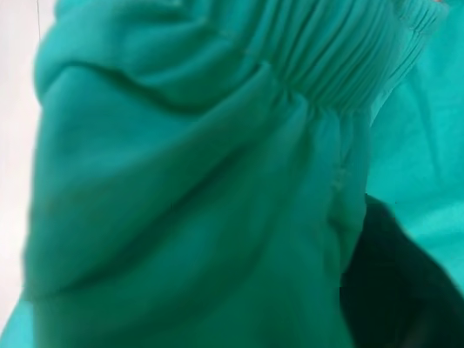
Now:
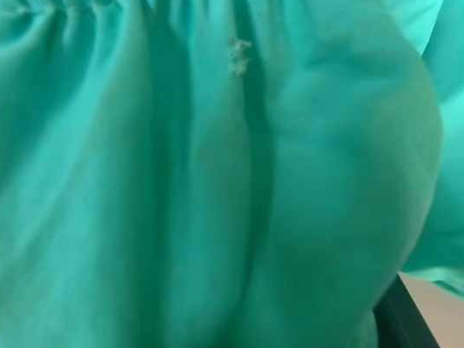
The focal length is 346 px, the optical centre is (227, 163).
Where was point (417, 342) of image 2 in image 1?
out of view
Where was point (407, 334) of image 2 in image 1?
out of view
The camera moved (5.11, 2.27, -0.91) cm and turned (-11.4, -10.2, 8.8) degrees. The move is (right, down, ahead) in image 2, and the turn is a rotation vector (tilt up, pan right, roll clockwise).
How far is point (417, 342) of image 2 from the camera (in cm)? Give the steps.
Same point in image 1: out of view, so can't triangulate
Estimated depth: about 5.9 cm
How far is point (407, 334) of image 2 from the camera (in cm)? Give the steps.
Same point in image 1: out of view, so can't triangulate
Estimated depth: about 5.9 cm
